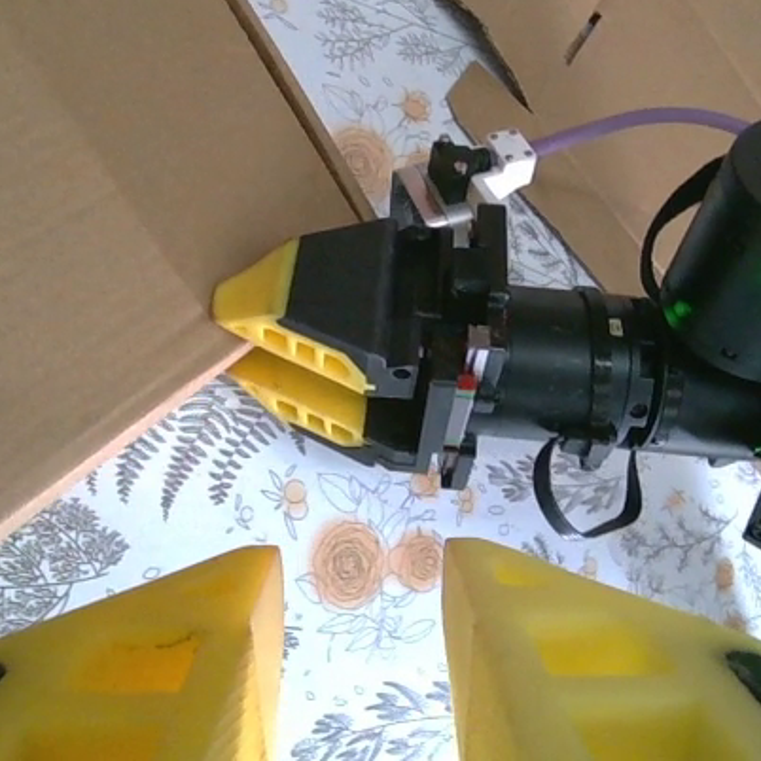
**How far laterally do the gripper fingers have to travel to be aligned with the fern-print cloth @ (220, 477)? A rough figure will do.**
57 mm left

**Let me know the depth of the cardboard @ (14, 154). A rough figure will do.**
approx. 238 mm

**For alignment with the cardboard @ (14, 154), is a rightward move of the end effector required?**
no

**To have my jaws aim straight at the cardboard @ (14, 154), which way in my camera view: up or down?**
up

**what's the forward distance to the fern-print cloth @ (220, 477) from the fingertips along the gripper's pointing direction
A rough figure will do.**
approx. 178 mm

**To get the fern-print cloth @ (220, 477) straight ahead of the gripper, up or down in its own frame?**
down

